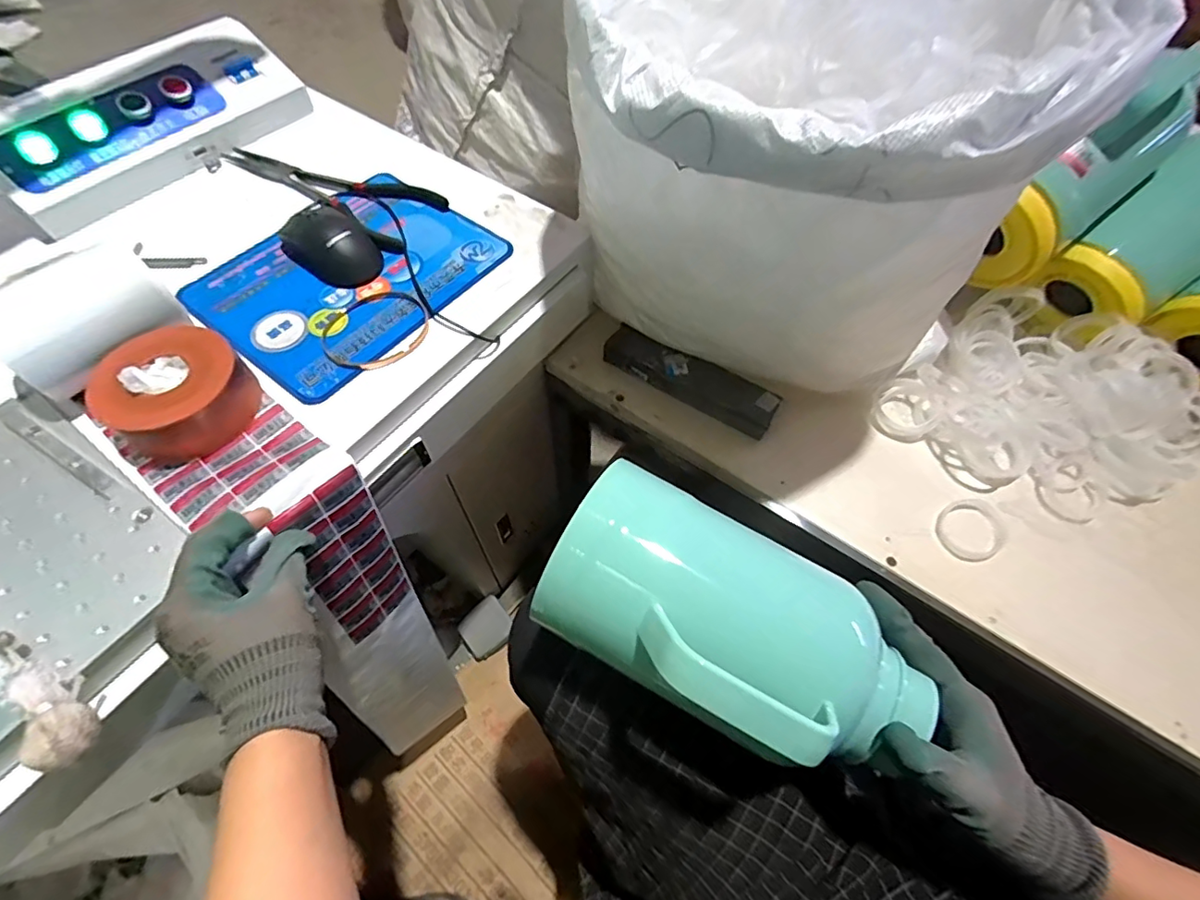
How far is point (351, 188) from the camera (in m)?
0.56
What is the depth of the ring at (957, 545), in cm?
52.8
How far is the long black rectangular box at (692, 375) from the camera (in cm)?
58.2
